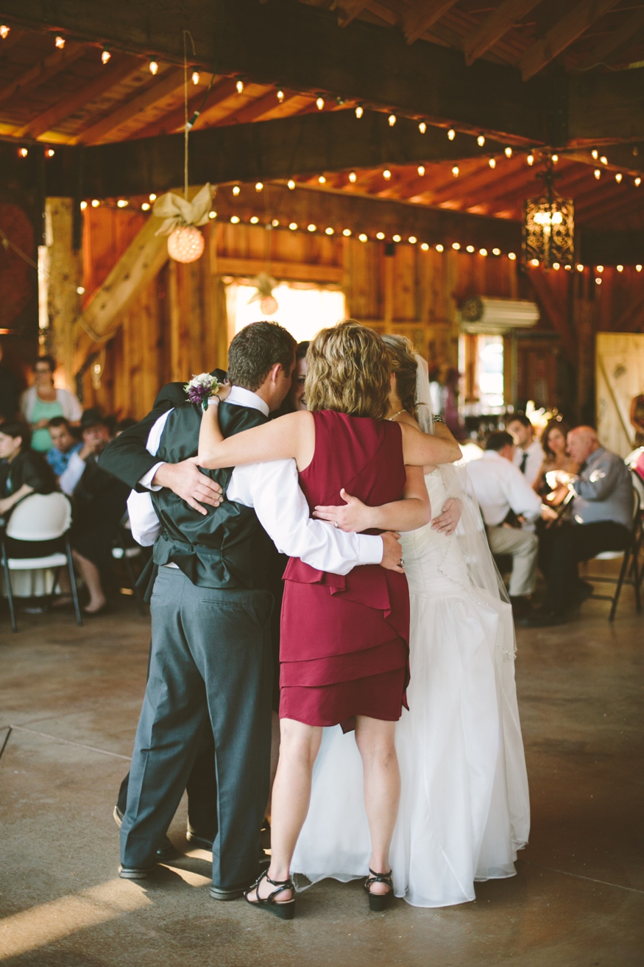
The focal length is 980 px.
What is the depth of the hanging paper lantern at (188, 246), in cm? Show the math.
Edges: (185, 226), (185, 263)
Real size: about 25.6 cm
Apparent size = 263 - 226 = 37 px
Distance from the camera = focal length * real size / apparent size = 980 * 25.6 / 37 = 678.1 cm
